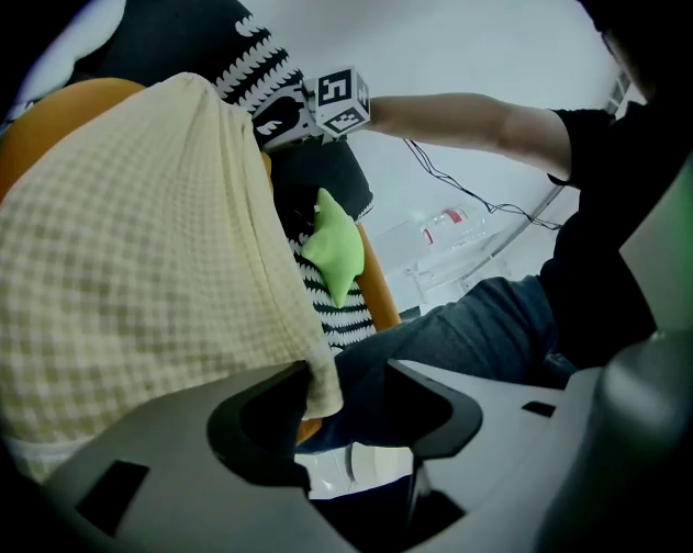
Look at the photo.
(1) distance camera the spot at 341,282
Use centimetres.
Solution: It's roughly 48.5 centimetres from the lens.
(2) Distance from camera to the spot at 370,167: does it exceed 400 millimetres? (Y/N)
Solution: Y
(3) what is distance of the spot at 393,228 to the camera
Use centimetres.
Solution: Looks like 109.9 centimetres.
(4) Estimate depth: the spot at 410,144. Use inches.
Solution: Looks like 20.7 inches.
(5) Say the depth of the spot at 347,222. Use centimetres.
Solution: Looks like 54.1 centimetres.
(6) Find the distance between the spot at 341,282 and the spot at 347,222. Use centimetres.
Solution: approx 20.9 centimetres
